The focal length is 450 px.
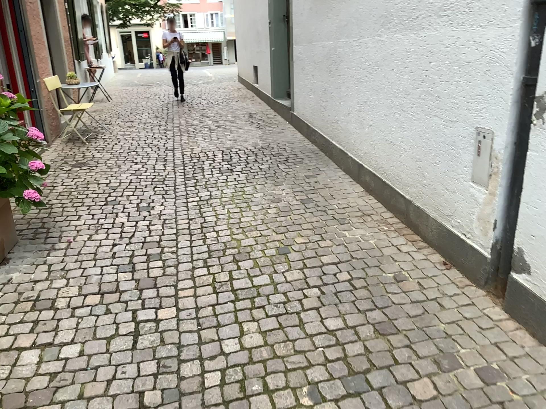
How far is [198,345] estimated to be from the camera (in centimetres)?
211

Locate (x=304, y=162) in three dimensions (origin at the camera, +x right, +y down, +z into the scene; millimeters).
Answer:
(385, -452, 4781)

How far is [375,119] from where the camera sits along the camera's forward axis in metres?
3.55

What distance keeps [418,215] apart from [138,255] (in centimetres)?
184

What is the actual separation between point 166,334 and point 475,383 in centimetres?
137

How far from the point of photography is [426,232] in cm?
288

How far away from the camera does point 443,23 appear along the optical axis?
251 centimetres

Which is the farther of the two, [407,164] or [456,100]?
[407,164]

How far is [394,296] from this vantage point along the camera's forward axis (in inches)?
92.7

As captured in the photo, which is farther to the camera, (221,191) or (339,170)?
(339,170)

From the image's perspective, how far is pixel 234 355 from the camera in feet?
6.66

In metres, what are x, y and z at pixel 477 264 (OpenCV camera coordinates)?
(1.09, 0.31, 2.37)

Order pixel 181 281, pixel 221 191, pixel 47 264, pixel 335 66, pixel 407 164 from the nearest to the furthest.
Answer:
pixel 181 281
pixel 47 264
pixel 407 164
pixel 221 191
pixel 335 66

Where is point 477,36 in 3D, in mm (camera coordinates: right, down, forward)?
(1029, -830, 2232)

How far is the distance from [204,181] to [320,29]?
6.65 ft

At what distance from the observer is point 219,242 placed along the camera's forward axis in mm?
3086

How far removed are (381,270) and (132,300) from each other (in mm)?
1405

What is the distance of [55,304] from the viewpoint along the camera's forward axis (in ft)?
7.95

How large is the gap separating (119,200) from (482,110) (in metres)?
2.88

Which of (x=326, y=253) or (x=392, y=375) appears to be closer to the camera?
(x=392, y=375)

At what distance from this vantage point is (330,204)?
3615 mm

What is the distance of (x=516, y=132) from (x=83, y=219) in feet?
9.71

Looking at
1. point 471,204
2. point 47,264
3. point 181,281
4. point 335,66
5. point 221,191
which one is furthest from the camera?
point 335,66
